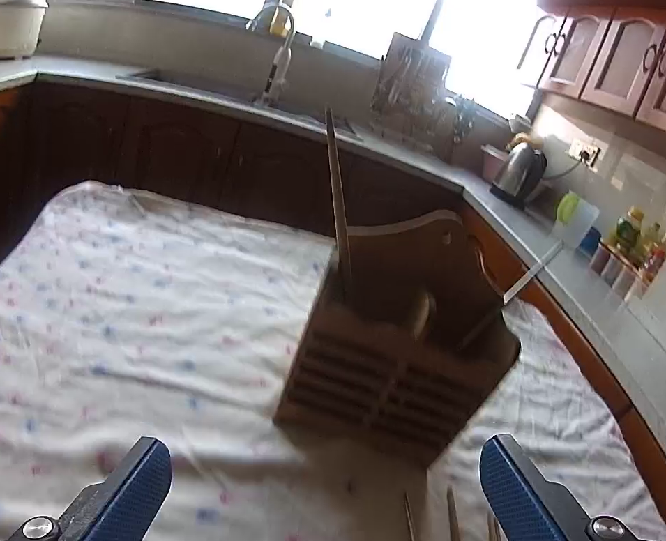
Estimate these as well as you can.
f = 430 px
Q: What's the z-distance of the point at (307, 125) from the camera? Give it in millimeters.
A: The depth is 1221 millimeters.
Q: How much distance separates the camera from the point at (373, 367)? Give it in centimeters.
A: Its depth is about 28.9 centimeters.
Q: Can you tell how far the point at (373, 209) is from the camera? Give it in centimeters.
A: I'd estimate 134.4 centimeters.
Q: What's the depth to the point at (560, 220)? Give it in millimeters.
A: It's about 1228 millimeters away.
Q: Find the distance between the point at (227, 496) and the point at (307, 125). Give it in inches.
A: Looks like 44.5 inches.
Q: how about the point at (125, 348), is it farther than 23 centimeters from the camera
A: Yes
